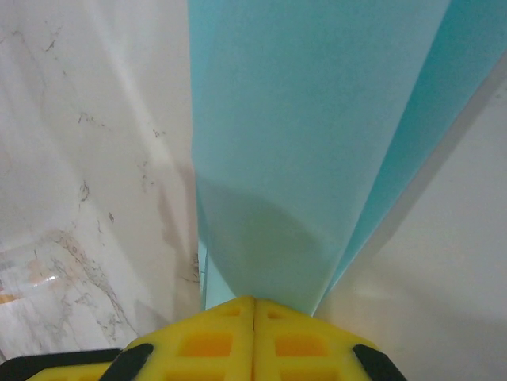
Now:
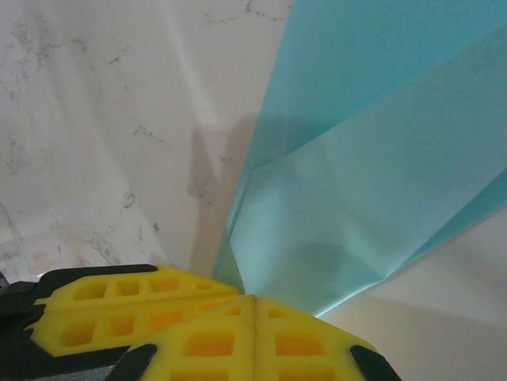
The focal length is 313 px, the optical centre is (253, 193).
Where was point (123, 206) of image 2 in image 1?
[80, 200]
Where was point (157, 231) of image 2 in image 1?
[112, 221]
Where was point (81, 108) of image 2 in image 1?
[31, 103]
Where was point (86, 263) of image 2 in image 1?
[59, 263]
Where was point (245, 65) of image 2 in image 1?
[162, 27]
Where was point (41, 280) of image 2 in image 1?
moved
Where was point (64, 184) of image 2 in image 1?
[29, 186]
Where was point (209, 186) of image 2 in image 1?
[149, 166]
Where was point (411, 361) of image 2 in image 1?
[356, 327]
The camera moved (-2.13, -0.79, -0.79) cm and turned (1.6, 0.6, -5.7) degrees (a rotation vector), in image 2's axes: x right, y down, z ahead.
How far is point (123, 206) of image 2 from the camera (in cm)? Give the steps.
In image 1: (80, 200)
Lens distortion: small
With the camera's turn undone = (80, 200) rotated by (-1.6, -0.6, 5.7) degrees = (75, 191)
Parallax in x = 75 - 123 = -48 px
Pixels from centre = 75 - 253 = -178 px
Depth = (focal length * move right - pixels from centre * move ahead) / parallax = (313 * (-2.13) - (-178) * (-0.79)) / (-48) = (-666.69 - 140.62) / (-48) = -807.31 / (-48) = 16.8 cm
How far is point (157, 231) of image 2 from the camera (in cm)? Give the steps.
In image 1: (112, 221)
Lens distortion: small
With the camera's turn undone = (112, 221) rotated by (-1.6, -0.6, 5.7) degrees = (105, 216)
Parallax in x = 105 - 157 = -52 px
Pixels from centre = 105 - 253 = -148 px
Depth = (focal length * move right - pixels from centre * move ahead) / parallax = (313 * (-2.13) - (-148) * (-0.79)) / (-52) = (-666.69 - 116.92) / (-52) = -783.61 / (-52) = 15.1 cm
